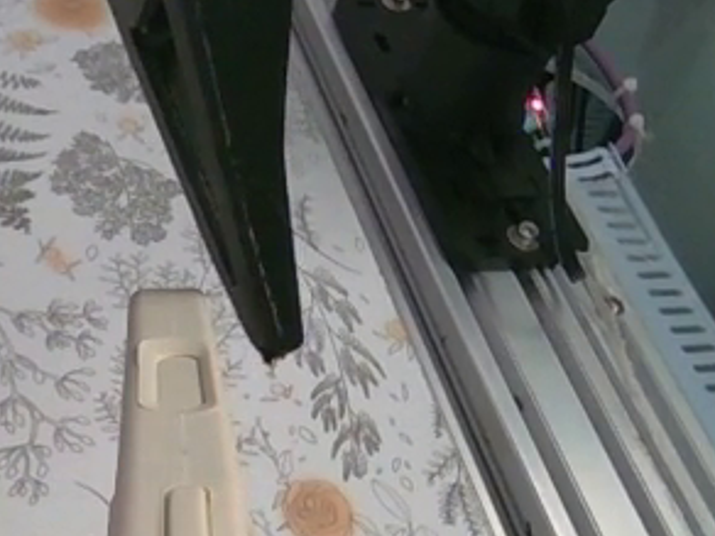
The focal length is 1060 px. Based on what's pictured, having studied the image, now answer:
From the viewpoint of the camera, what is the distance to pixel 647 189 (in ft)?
1.92

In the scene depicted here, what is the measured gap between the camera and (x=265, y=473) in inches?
15.71

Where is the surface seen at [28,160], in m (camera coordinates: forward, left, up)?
(0.475, 0.151, 0.050)

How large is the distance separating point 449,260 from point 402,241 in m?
0.02

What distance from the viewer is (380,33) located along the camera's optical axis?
59.7cm

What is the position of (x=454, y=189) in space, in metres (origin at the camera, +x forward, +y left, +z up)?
(0.525, -0.043, 0.036)

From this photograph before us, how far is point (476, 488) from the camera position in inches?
16.73

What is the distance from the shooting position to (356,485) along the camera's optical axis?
408 mm

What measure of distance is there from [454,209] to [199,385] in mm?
400

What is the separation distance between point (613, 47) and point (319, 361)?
0.32 m

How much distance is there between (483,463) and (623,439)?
0.210 feet

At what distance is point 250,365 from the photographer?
433 mm

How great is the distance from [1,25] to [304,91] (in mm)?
160

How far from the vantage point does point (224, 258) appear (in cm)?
17.7

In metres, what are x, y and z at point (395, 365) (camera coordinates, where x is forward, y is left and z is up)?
(0.456, -0.014, -0.042)

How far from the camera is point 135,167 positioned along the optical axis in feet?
1.61

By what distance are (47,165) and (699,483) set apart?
30.9 cm

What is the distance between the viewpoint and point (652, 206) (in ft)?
1.88
